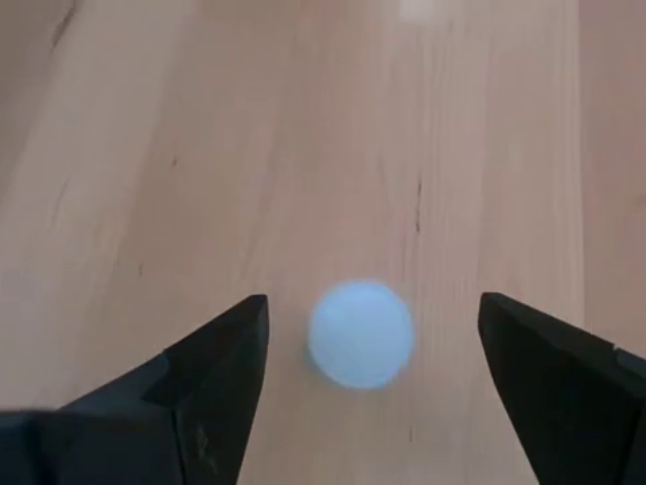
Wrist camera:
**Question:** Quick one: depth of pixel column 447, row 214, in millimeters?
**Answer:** 185 millimeters

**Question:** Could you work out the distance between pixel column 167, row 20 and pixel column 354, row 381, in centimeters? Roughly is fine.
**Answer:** 18 centimeters

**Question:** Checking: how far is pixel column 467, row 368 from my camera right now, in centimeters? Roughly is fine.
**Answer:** 17 centimeters

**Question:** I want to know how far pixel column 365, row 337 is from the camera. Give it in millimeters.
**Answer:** 108 millimeters

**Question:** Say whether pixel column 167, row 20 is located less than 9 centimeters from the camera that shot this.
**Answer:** nope

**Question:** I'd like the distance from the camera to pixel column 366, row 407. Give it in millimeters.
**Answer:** 160 millimeters

